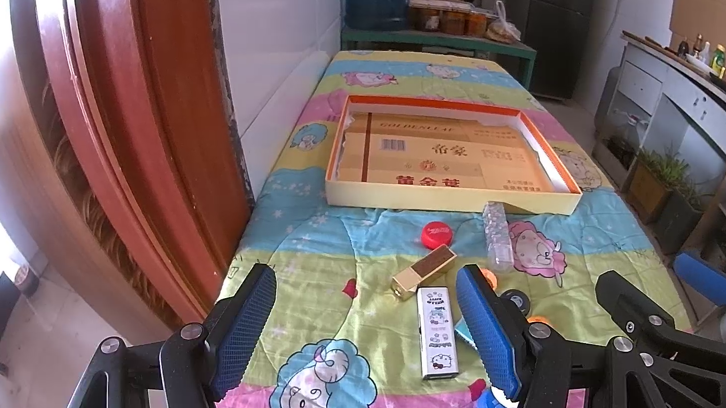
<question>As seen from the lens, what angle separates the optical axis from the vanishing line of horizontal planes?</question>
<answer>42 degrees</answer>
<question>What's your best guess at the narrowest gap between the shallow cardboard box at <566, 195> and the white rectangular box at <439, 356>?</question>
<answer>10.1 cm</answer>
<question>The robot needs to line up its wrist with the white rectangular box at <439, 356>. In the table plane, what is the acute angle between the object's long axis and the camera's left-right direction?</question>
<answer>88 degrees</answer>
